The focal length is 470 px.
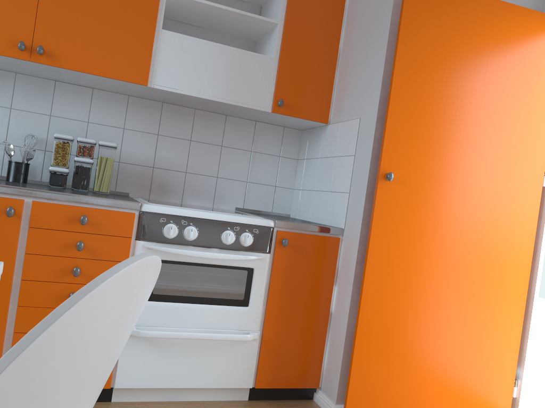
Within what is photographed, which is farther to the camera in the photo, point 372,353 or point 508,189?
point 508,189

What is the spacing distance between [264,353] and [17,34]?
1.82 m

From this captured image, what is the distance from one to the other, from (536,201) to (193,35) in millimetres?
2004

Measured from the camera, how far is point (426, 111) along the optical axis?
6.95 ft

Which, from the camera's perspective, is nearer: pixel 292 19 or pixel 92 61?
pixel 92 61

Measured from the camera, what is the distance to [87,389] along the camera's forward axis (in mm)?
533

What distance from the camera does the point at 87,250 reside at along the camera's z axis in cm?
192

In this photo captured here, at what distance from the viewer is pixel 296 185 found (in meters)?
2.91

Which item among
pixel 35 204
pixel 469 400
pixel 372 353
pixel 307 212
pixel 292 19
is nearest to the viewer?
pixel 35 204

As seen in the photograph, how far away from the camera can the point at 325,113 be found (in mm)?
2596

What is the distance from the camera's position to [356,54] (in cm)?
244

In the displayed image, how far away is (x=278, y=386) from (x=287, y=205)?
3.62 ft

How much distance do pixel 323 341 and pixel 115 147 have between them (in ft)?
4.65

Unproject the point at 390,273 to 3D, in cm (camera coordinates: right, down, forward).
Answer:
(59, 33, 210)

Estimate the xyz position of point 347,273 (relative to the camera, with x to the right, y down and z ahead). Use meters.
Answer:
(0.42, 0.35, 2.24)

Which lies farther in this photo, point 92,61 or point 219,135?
point 219,135

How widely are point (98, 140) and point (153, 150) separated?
0.29 meters

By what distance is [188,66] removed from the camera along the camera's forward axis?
2345 millimetres

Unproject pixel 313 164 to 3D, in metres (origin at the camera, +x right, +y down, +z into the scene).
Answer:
(0.32, -0.20, 2.73)

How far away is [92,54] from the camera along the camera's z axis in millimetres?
2185

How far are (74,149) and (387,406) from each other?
2006 mm

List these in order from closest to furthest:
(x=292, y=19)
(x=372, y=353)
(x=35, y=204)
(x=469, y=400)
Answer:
(x=35, y=204) → (x=372, y=353) → (x=469, y=400) → (x=292, y=19)

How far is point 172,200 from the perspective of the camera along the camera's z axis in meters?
2.70
